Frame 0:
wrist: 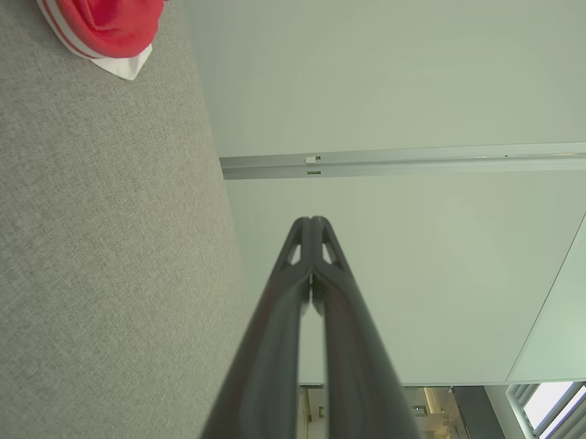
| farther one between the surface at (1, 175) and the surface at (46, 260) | The surface at (46, 260) |
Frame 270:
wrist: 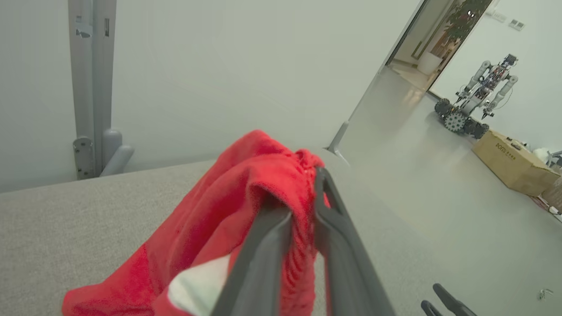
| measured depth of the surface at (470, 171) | 207.8 cm |
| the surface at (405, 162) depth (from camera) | 176.6 cm |
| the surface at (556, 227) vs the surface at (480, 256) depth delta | 61.4 cm |
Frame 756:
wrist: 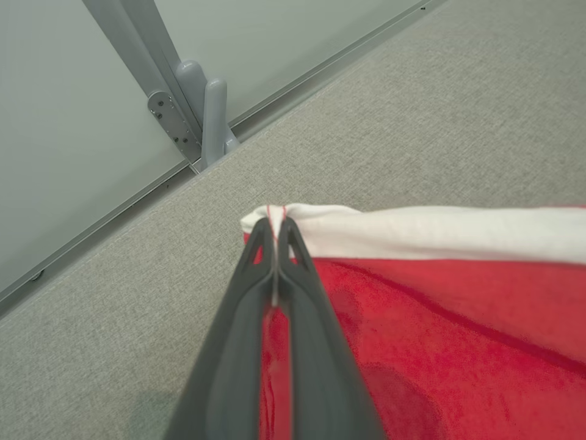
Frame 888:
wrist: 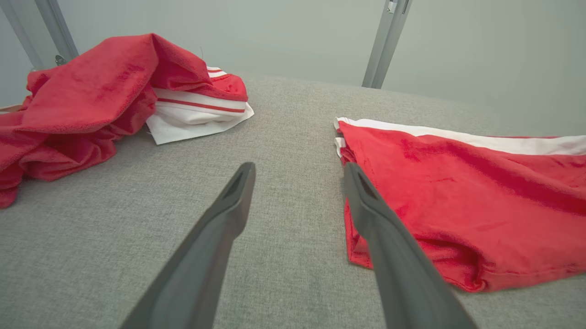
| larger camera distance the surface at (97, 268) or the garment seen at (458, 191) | The garment seen at (458, 191) |
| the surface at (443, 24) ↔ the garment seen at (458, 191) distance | 57.3 cm |
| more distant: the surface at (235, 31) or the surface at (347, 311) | The surface at (235, 31) |
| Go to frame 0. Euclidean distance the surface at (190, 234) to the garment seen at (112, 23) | 19.4 cm |
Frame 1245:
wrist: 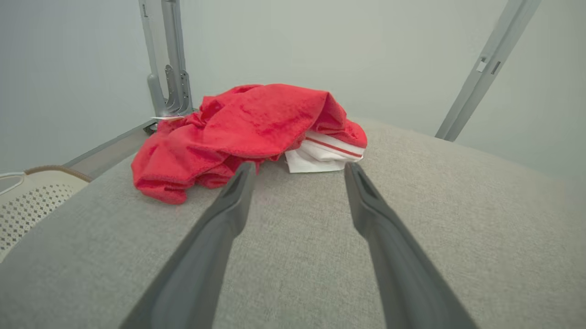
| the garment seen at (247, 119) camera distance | 24.7 cm |
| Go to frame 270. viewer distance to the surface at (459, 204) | 156.3 cm |
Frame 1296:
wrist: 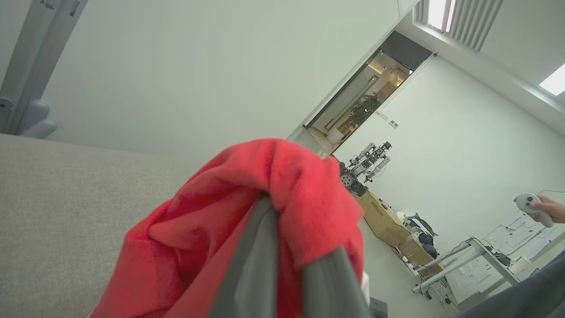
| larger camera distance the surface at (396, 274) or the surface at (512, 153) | The surface at (512, 153) |
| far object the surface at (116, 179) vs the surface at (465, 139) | The surface at (465, 139) |
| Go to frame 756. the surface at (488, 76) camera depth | 20.4 cm |
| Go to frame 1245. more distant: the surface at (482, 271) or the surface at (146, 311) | The surface at (482, 271) |
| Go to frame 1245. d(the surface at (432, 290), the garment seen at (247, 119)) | 22.3 cm |
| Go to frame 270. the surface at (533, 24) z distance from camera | 256.2 cm |
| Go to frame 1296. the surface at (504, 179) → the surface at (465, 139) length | 69.8 cm |
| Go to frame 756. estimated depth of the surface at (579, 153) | 18.7 cm |
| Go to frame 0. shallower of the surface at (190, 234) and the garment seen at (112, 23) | The garment seen at (112, 23) |
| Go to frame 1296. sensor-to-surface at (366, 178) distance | 331.6 cm |
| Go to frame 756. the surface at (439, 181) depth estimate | 16.6 cm |
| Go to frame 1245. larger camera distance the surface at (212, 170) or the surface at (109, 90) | The surface at (109, 90) |
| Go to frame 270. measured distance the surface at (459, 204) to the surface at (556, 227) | 108.2 cm |
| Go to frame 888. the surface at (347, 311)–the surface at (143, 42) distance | 24.1 cm |
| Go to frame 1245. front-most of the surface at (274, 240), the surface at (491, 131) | The surface at (274, 240) |
